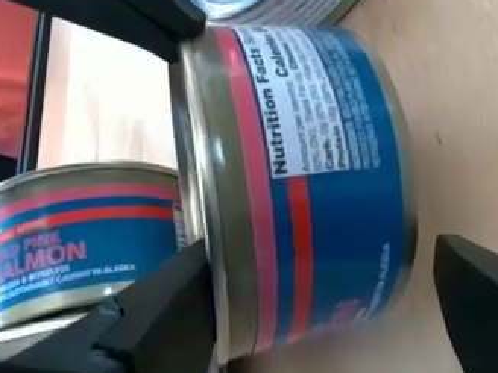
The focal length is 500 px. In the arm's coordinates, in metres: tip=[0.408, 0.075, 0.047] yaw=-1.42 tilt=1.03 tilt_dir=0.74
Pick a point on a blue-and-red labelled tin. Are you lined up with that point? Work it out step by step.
Blue-and-red labelled tin: at (312, 167)
Spot straight below the gripper: (323, 267)
Error right in the picture ~ 0.012 m (as if seen from straight overhead; perspective puts the point's pixel left of the landing spot)
Error up in the picture ~ 0.014 m
Picture right, in the arm's axes = (cos(yaw), sin(yaw)) = (cos(-1.42), sin(-1.42)) = (0.150, -0.989)
Picture up, in the arm's axes = (-sin(yaw), cos(yaw)) = (0.989, 0.150)
Move = error right * picture right + error up * picture up = 0.012 * (0.150, -0.989) + 0.014 * (0.989, 0.150) = (0.016, -0.010) m
New position = tip + move = (0.408, 0.075) + (0.016, -0.010) = (0.424, 0.065) m
Distance to move = sqrt(0.016**2 + (-0.010)**2) = 0.019 m
Lined up (within 0.02 m)? 0.019 < 0.02, so yes
